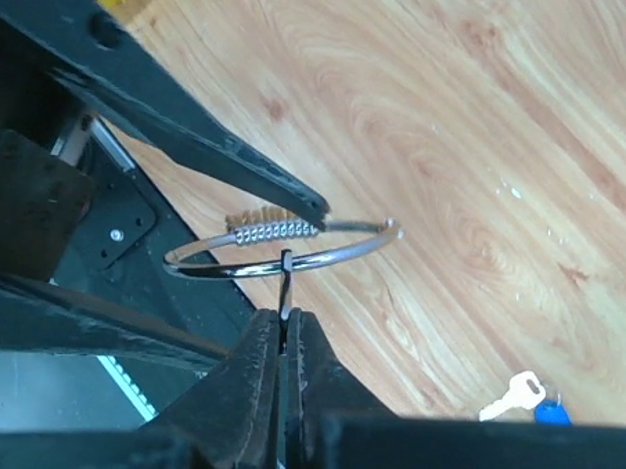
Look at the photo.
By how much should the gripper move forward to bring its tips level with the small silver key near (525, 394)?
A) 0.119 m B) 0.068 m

A)

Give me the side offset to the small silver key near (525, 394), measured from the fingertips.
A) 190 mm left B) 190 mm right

B)

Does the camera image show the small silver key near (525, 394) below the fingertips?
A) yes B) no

A)

